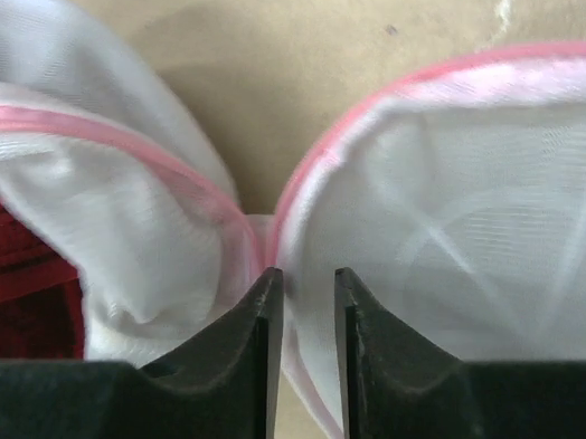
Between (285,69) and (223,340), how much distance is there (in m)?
0.114

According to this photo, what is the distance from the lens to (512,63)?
0.404ft

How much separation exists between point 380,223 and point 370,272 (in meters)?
0.016

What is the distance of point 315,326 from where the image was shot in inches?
6.43

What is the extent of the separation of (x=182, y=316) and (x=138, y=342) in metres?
0.015

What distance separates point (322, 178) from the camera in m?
0.148

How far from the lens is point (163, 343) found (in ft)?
0.489

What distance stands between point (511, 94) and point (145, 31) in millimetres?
161

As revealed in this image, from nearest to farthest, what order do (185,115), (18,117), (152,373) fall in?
(152,373) → (18,117) → (185,115)

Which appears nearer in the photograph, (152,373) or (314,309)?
(152,373)

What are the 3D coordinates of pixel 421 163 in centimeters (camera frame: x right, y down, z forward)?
(3.7, -1.6, 13.8)

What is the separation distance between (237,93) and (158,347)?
9.9 centimetres

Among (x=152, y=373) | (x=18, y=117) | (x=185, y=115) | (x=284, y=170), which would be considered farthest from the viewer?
(x=284, y=170)

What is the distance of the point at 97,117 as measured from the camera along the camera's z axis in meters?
0.127

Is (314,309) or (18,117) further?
(314,309)

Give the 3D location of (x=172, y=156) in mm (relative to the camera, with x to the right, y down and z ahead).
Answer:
(-33, -17, 137)

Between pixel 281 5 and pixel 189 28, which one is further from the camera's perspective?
pixel 189 28

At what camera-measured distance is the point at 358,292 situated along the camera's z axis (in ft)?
0.394

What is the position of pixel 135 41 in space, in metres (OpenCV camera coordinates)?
(-0.071, -0.080, 0.223)

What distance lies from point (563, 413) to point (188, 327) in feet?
0.438

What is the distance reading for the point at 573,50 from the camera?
11.7 cm

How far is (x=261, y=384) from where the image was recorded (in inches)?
4.47

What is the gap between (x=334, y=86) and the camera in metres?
0.163
